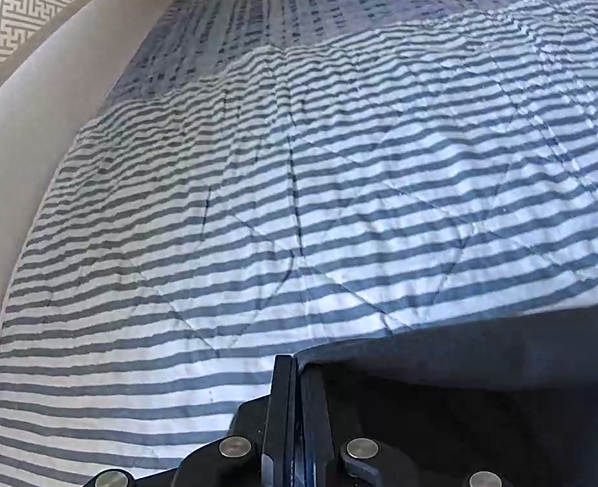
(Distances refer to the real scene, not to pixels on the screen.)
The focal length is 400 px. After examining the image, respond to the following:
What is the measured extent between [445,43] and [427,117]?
6.33 inches

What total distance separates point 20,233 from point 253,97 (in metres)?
0.37

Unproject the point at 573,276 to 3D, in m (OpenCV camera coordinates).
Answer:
(0.197, 0.021, 0.240)

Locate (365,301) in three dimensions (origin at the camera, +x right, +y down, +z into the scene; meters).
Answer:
(0.048, 0.042, 0.285)

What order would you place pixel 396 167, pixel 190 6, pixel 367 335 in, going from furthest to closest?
1. pixel 190 6
2. pixel 396 167
3. pixel 367 335

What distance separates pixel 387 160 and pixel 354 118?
7.6 centimetres

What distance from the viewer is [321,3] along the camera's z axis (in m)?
0.67

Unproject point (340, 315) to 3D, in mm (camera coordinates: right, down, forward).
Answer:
(30, 51, 285)

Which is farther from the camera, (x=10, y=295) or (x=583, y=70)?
(x=10, y=295)

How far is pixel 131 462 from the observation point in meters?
0.26

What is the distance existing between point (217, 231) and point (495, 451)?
29.5 centimetres

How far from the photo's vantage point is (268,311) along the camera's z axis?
305mm

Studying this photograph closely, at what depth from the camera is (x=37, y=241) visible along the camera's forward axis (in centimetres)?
47.3

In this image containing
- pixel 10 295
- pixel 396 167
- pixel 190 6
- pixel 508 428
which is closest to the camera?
pixel 508 428

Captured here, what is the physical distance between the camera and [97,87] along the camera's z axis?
0.68 meters

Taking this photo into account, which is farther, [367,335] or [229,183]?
[229,183]

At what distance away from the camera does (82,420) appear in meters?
0.30

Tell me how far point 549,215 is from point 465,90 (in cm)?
18.2

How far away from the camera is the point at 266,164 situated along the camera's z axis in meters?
0.40

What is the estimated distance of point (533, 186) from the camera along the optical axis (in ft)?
0.95

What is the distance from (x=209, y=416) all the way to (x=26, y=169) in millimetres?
462

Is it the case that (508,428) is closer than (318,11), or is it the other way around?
(508,428)

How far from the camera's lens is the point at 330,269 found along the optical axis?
0.31m
